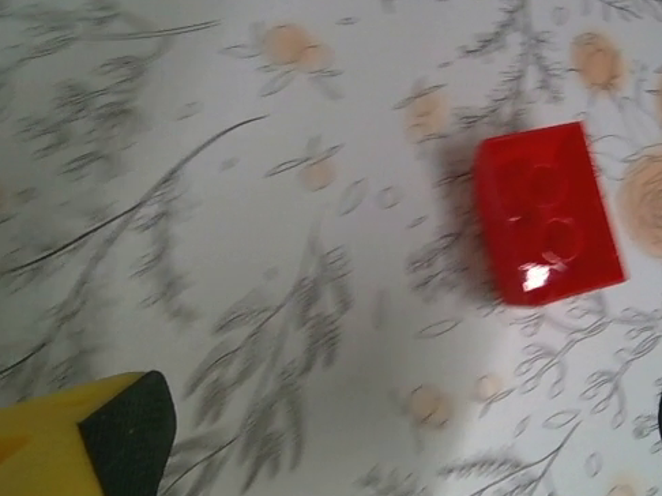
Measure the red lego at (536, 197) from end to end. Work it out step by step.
Real size ≈ 4.7 cm
Edge pixels: (519, 133), (564, 296)
Size in pixels = √((564 - 519)² + (296 - 133)²) = 169 px
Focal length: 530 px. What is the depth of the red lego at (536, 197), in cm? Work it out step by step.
Depth = focal length × real size / size in pixels = 530 × 4.7 / 169 = 14.7 cm
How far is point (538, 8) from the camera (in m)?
0.186
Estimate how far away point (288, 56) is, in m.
0.164
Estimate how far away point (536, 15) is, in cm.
18.5
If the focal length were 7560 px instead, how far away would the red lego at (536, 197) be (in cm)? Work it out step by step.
Depth = focal length × real size / size in pixels = 7560 × 4.7 / 169 = 210.2 cm
